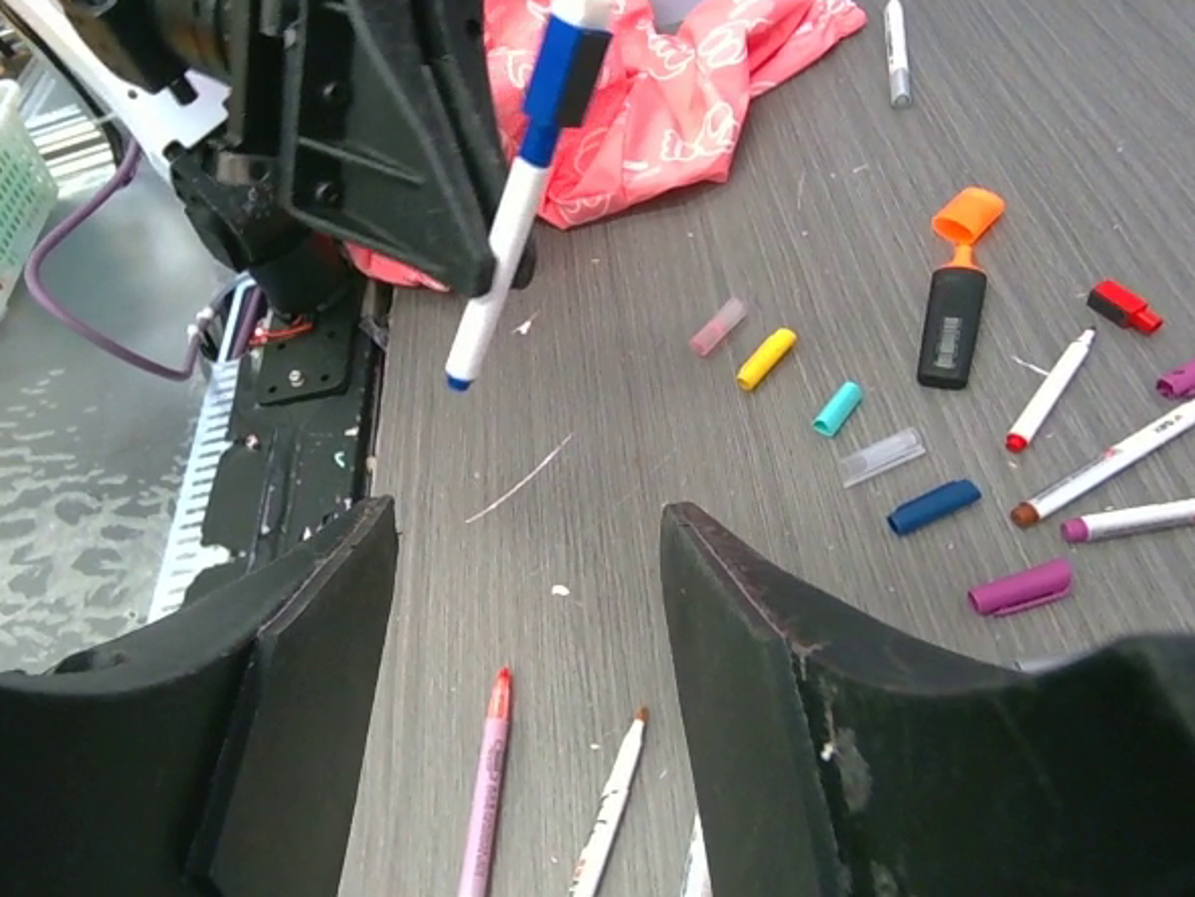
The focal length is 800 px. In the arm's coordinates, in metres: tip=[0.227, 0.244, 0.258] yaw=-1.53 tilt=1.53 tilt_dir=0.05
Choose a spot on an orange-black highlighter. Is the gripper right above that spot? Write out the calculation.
Orange-black highlighter: at (957, 300)
Spot straight below the gripper: (667, 801)
Offset right in the picture ~ 0.181 m
Offset up in the picture ~ 0.234 m
Picture right, in the arm's axes = (cos(yaw), sin(yaw)) = (cos(-1.53), sin(-1.53)) = (0.041, -0.999)
Picture up, in the arm's axes = (-sin(yaw), cos(yaw)) = (0.999, 0.041)
Move = offset right * picture right + offset up * picture up = 0.181 * (0.041, -0.999) + 0.234 * (0.999, 0.041) = (0.241, -0.171) m
New position = tip + move = (0.227, 0.244) + (0.241, -0.171) = (0.468, 0.073) m
Length of the move = sqrt(0.241**2 + (-0.171)**2) = 0.296 m
Lined up (within 0.02 m)? 0.296 >= 0.02, so no
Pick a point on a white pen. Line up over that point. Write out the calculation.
White pen: at (1046, 395)
Spot straight below the gripper: (667, 801)
Offset right in the picture ~ 0.205 m
Offset up in the picture ~ 0.171 m
Picture right, in the arm's axes = (cos(yaw), sin(yaw)) = (cos(-1.53), sin(-1.53)) = (0.041, -0.999)
Picture up, in the arm's axes = (-sin(yaw), cos(yaw)) = (0.999, 0.041)
Move = offset right * picture right + offset up * picture up = 0.205 * (0.041, -0.999) + 0.171 * (0.999, 0.041) = (0.179, -0.198) m
New position = tip + move = (0.227, 0.244) + (0.179, -0.198) = (0.406, 0.046) m
Length of the move = sqrt(0.179**2 + (-0.198)**2) = 0.267 m
Lined up before the move (within 0.02 m)? 0.267 >= 0.02, so no
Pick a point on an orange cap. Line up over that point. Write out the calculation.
Orange cap: at (975, 209)
Spot straight below the gripper: (667, 801)
Offset right in the picture ~ 0.210 m
Offset up in the picture ~ 0.300 m
Picture right, in the arm's axes = (cos(yaw), sin(yaw)) = (cos(-1.53), sin(-1.53)) = (0.041, -0.999)
Picture up, in the arm's axes = (-sin(yaw), cos(yaw)) = (0.999, 0.041)
Move = offset right * picture right + offset up * picture up = 0.210 * (0.041, -0.999) + 0.300 * (0.999, 0.041) = (0.308, -0.197) m
New position = tip + move = (0.227, 0.244) + (0.308, -0.197) = (0.535, 0.047) m
Length of the move = sqrt(0.308**2 + (-0.197)**2) = 0.366 m
Lined up before the move (within 0.02 m)? 0.366 >= 0.02, so no
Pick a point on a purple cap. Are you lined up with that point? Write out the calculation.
Purple cap: at (1042, 584)
Spot straight below the gripper: (667, 801)
Offset right in the picture ~ 0.170 m
Offset up in the picture ~ 0.074 m
Picture right, in the arm's axes = (cos(yaw), sin(yaw)) = (cos(-1.53), sin(-1.53)) = (0.041, -0.999)
Picture up, in the arm's axes = (-sin(yaw), cos(yaw)) = (0.999, 0.041)
Move = offset right * picture right + offset up * picture up = 0.170 * (0.041, -0.999) + 0.074 * (0.999, 0.041) = (0.081, -0.167) m
New position = tip + move = (0.227, 0.244) + (0.081, -0.167) = (0.308, 0.077) m
Length of the move = sqrt(0.081**2 + (-0.167)**2) = 0.186 m
Lined up (within 0.02 m)? 0.186 >= 0.02, so no
